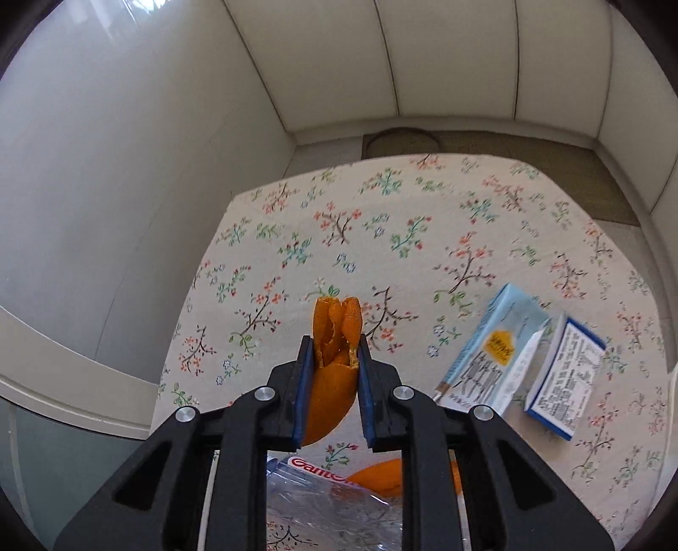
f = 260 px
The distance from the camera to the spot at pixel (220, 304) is 10.7 in.
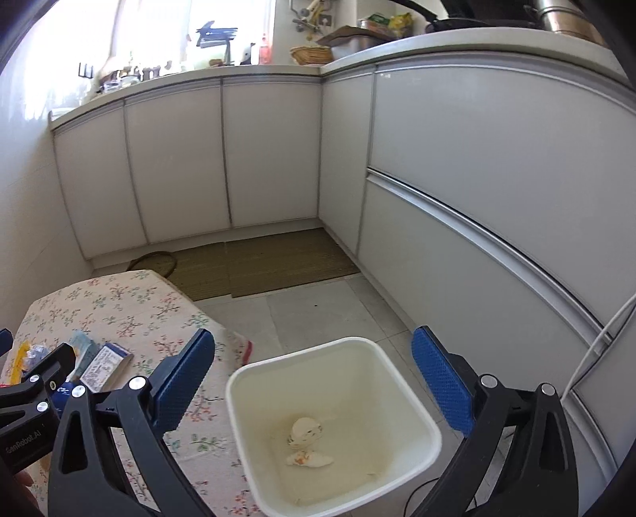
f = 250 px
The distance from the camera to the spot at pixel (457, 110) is 12.9 in.
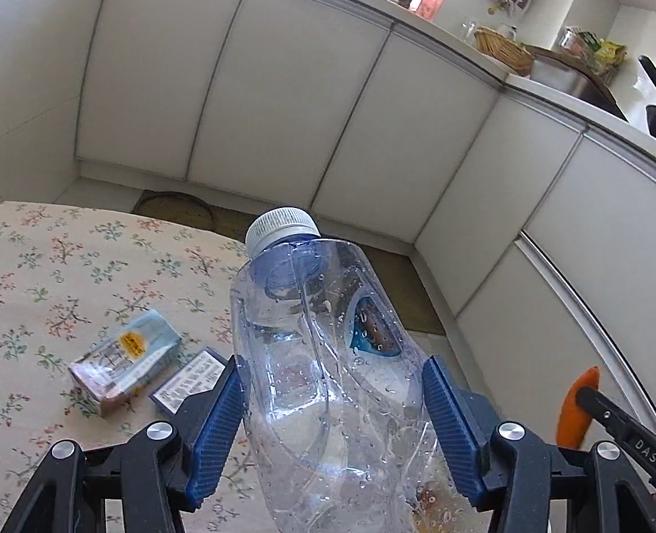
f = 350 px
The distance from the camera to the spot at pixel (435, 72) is 33.7 in.
